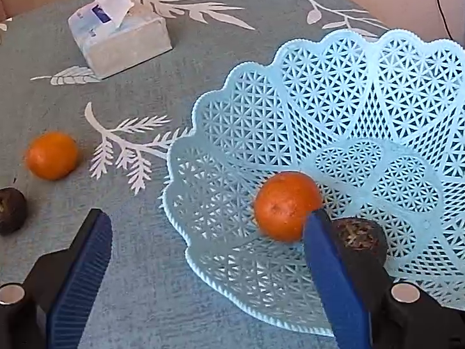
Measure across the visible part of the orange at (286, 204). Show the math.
Actual size ≈ 3.9 cm
Edge pixels: (266, 234), (306, 175)
Size in the image = √((306 − 266)² + (234 − 175)²) = 71 px
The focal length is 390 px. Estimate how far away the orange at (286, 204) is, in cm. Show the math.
Distance = focal length × actual size ÷ size in the image = 390 × 3.9 ÷ 71 = 21.4 cm
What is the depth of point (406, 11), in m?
1.298
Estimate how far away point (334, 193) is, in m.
0.232
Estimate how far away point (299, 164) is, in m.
0.261
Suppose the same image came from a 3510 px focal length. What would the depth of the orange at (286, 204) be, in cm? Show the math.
Distance = focal length × actual size ÷ size in the image = 3510 × 3.9 ÷ 71 = 192.8 cm
